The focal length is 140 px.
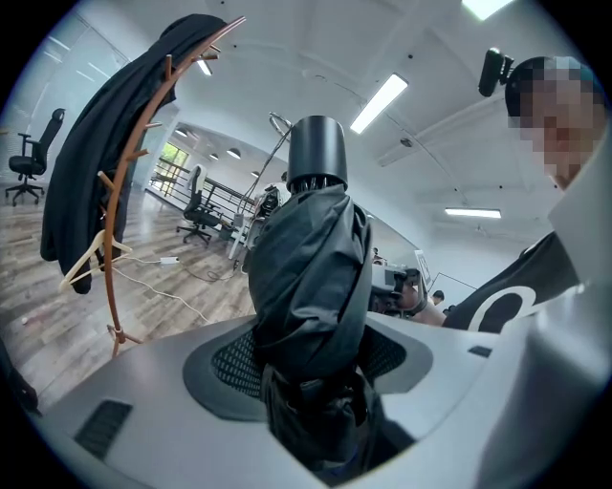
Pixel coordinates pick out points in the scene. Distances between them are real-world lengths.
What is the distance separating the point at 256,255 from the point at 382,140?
146.06 inches

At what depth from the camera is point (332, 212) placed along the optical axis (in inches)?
3.40

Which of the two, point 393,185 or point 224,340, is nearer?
point 224,340

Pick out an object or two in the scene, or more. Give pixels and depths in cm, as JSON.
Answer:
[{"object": "umbrella", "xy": [311, 278], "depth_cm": 7.8}]

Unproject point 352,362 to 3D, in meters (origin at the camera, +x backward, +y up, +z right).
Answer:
(-0.077, -0.078, 0.030)

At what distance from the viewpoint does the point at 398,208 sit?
138.68 inches

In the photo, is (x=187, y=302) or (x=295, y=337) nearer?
(x=295, y=337)

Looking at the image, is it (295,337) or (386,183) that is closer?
(295,337)

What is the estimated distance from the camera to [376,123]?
7.181ft

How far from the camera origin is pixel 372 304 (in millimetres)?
201

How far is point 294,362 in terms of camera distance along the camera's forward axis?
7.4cm

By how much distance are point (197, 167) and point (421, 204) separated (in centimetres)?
535.4

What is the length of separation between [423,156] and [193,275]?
4.328 m

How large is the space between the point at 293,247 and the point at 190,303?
1533 millimetres

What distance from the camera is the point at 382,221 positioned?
361.7cm

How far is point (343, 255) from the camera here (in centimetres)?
8.1

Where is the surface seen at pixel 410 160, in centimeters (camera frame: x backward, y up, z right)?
(-254.3, 185.9, 230.2)

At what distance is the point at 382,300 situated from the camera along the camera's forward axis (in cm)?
19.0
